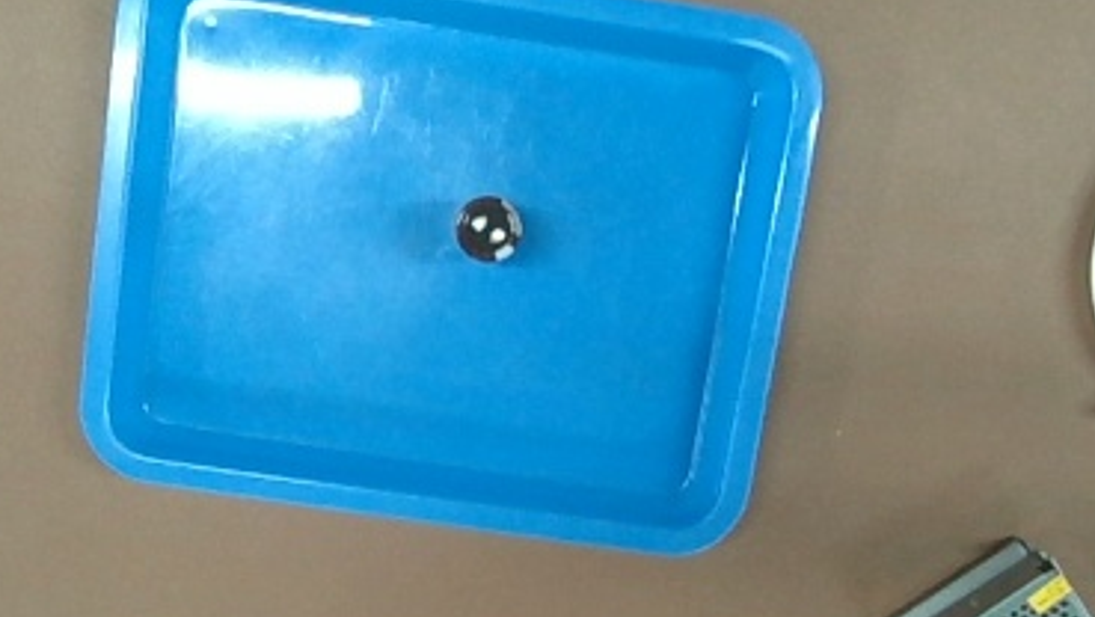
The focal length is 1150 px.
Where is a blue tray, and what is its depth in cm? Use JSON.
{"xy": [137, 250], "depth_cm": 56.6}
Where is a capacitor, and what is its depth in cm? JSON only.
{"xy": [491, 232], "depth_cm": 52.7}
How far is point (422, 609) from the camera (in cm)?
61.4
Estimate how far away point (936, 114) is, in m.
0.578
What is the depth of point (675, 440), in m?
0.601
